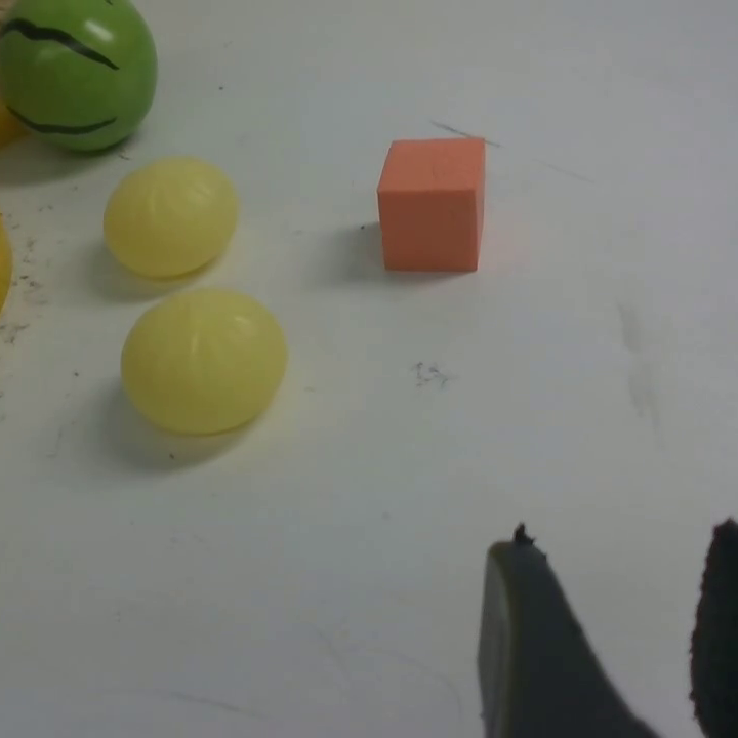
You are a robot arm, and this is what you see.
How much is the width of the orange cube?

35 millimeters.

